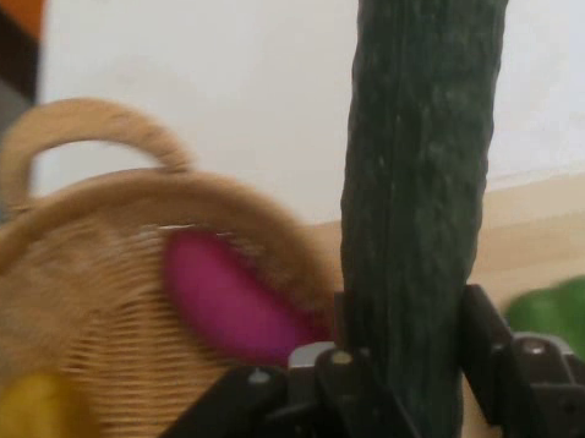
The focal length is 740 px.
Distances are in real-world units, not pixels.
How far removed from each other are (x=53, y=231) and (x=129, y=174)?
59mm

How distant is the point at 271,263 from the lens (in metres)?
0.40

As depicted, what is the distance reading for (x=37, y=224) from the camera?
40.1 centimetres

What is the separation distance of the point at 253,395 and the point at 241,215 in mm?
261

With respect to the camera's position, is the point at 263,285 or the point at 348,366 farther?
the point at 263,285

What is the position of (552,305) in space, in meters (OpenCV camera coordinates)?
(0.115, 0.038, 0.334)

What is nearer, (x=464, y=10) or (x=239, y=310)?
(x=464, y=10)

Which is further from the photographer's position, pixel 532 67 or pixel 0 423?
pixel 532 67

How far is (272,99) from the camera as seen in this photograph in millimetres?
477

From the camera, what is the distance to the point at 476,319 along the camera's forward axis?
161 millimetres

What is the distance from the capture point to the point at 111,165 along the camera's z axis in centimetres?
49.0

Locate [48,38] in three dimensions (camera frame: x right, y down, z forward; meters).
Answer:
(-0.180, -0.134, 0.545)

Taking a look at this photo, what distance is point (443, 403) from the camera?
0.577ft

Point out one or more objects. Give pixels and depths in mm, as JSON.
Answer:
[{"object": "wicker basket", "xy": [69, 270], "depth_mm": 425}, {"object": "green pepper", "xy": [574, 312], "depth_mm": 328}, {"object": "cucumber", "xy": [422, 160], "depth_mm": 159}]

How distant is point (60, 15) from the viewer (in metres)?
0.55

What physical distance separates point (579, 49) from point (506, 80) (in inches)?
1.72

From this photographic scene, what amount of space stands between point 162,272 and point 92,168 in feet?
0.37

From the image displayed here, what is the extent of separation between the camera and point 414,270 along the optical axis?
6.46 inches
